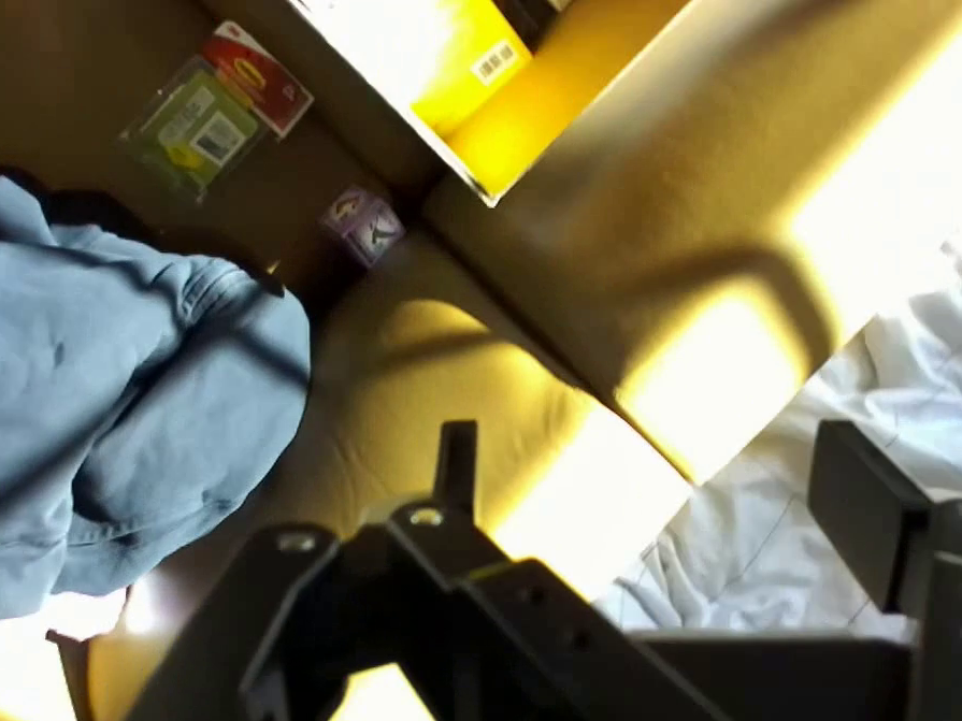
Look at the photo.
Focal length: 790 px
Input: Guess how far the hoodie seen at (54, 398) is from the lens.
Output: 0.685 meters
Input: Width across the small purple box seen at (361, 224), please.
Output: 0.082 meters
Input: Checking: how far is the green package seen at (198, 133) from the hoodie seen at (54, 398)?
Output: 0.311 meters
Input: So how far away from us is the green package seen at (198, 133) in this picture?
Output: 0.815 meters
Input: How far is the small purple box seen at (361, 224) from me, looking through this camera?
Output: 0.899 meters
